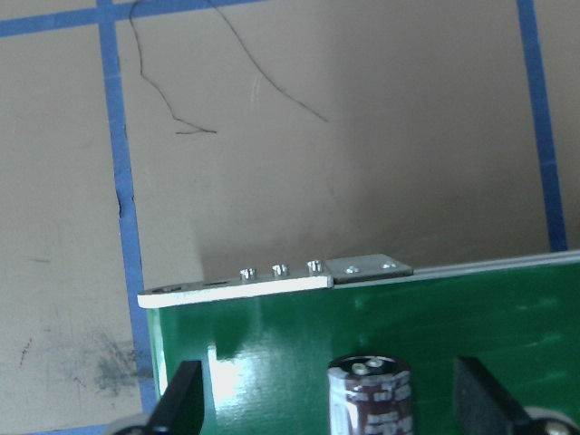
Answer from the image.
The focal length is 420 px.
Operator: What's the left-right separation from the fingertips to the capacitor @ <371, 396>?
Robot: 18 mm to the right
